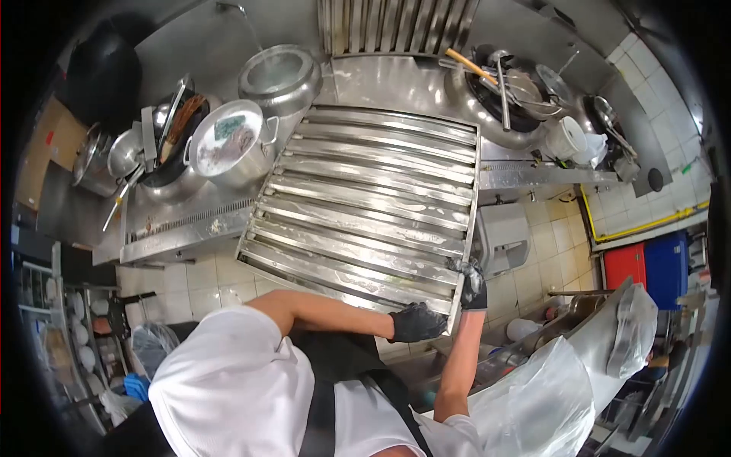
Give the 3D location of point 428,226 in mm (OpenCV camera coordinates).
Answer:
(146, -23, 578)

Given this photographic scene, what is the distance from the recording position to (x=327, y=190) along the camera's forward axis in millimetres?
651

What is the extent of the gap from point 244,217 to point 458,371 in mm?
759

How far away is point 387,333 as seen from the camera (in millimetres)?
452

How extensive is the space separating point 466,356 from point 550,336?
3.156 feet

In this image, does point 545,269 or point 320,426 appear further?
point 545,269

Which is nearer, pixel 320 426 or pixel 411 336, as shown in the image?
pixel 320 426

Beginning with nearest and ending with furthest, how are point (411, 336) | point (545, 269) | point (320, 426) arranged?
point (320, 426)
point (411, 336)
point (545, 269)

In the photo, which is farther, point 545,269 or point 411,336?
point 545,269

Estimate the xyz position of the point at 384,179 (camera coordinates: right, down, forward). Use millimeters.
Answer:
(39, -155, 639)

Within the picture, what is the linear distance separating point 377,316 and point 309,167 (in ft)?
1.610

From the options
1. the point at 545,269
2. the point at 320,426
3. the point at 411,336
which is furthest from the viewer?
the point at 545,269

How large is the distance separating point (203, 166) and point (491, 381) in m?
1.264

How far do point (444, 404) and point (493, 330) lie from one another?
1320 millimetres

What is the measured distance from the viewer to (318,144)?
72.1 cm

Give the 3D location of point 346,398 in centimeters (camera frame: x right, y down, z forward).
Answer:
(-2.5, 17.1, 20.2)

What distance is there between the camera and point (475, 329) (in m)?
0.467

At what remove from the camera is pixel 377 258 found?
566 mm

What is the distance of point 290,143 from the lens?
0.759 metres

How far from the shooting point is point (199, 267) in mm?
1436

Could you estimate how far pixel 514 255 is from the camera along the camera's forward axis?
124.2 centimetres

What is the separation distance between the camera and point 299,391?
6.67 inches

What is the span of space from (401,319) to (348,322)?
0.120m
